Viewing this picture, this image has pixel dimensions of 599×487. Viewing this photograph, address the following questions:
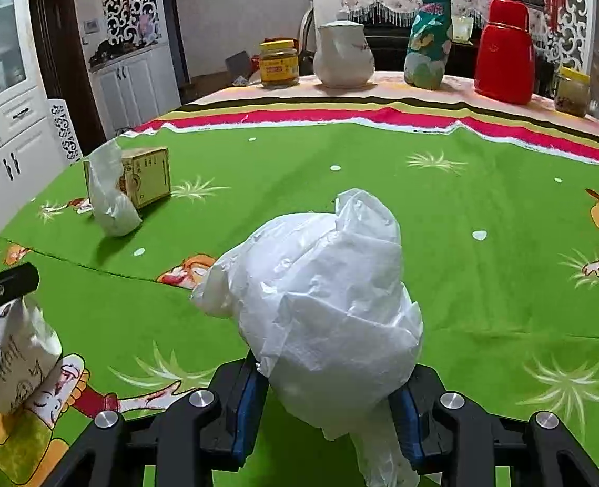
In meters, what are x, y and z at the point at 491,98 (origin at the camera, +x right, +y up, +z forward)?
(0.397, 0.314, 0.548)

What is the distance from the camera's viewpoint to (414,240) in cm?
22.5

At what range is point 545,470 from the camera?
0.040 meters

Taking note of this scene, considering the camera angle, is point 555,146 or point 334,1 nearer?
point 555,146

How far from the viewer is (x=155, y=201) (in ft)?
1.040

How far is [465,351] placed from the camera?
149 millimetres

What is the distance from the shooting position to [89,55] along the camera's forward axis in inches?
94.56

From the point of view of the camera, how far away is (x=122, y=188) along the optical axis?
267 millimetres

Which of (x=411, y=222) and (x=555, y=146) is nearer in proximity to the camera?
(x=411, y=222)

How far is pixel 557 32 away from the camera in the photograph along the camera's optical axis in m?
1.395

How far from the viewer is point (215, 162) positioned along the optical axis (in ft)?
1.219

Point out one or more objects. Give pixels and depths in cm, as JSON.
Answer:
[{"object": "crinkled white plastic wad", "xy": [322, 301], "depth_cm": 8.1}]

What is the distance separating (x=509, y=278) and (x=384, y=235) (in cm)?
14.6

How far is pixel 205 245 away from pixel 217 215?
0.041 m

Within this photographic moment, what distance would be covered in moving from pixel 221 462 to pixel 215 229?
214 millimetres

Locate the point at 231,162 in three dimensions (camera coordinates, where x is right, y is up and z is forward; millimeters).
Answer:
(-81, 95, 367)

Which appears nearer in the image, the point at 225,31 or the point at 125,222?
the point at 125,222

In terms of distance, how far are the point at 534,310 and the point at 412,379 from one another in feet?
0.442
